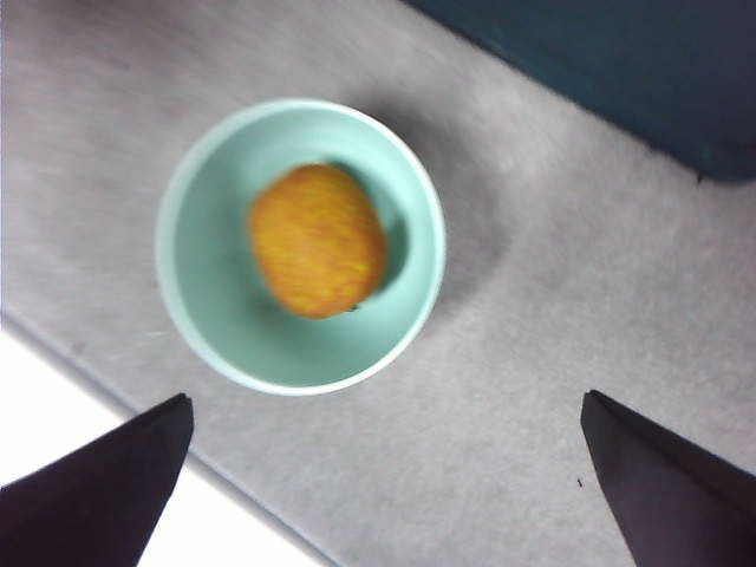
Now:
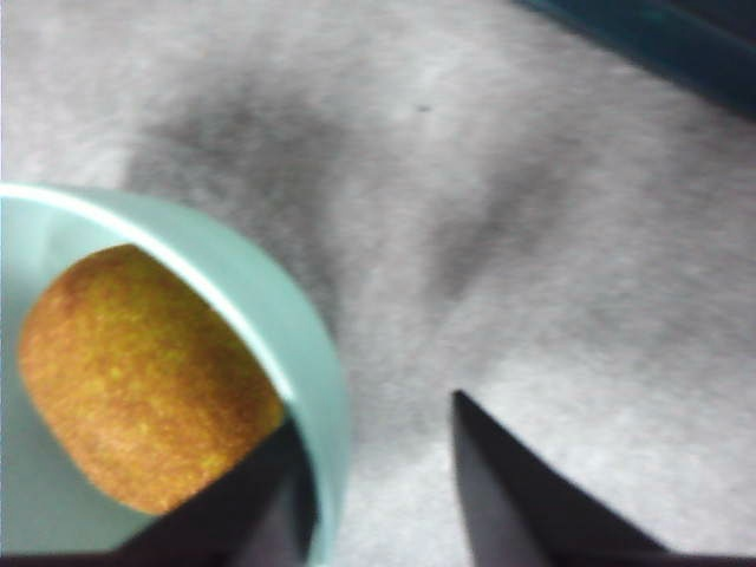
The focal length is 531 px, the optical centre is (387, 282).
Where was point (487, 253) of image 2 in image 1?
[502, 193]
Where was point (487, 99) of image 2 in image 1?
[508, 117]
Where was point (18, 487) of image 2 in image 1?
[208, 306]
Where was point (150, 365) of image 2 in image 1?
[337, 212]
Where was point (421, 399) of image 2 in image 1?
[458, 279]
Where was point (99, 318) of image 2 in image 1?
[312, 187]
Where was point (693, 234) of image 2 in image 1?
[602, 185]
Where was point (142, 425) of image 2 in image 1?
[329, 242]
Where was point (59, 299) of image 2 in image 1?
[288, 178]
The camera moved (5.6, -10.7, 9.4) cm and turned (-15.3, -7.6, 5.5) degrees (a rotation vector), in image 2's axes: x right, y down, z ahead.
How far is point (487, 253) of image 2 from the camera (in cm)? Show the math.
Match in image 1: (502, 193)
Lens distortion: small
With the camera's turn undone = (502, 193) rotated by (15.3, 7.6, -5.5) degrees = (575, 13)
Disparity in y = 13 − 253 = -240 px
Pixels from centre = 13 − 282 = -269 px
Depth = (focal length × move down − pixels from centre × move ahead) ÷ disparity = (531 × (-10.7) − (-269) × 9.4) ÷ (-240) = (-5681.7 − (-2528.6)) ÷ (-240) = -3153.1 ÷ (-240) = 13.1 cm
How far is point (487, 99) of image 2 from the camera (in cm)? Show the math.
Match in image 1: (508, 117)
Lens distortion: small
With the camera's turn undone = (508, 117) rotated by (15.3, 7.6, -5.5) degrees = (581, -86)
Disparity in y = -86 − 99 = -185 px
Pixels from centre = -86 − 282 = -368 px
Depth = (focal length × move down − pixels from centre × move ahead) ÷ disparity = (531 × (-10.7) − (-368) × 9.4) ÷ (-185) = (-5681.7 − (-3459.2)) ÷ (-185) = -2222.5 ÷ (-185) = 12.0 cm
